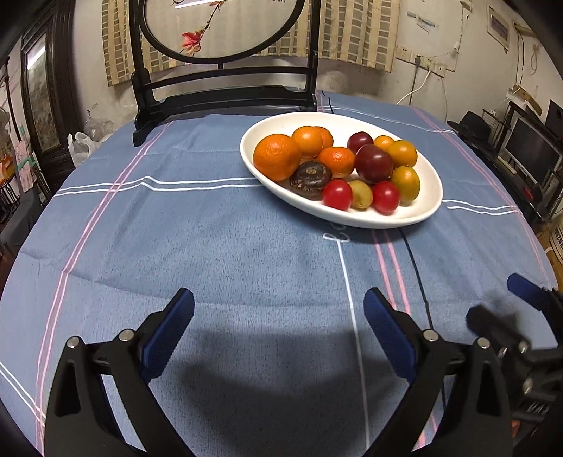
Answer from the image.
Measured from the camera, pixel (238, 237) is 7 inches away.
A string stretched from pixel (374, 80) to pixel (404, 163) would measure 39 inches.
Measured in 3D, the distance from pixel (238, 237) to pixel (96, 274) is 6 inches.
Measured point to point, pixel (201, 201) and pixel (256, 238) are 3 inches apart.
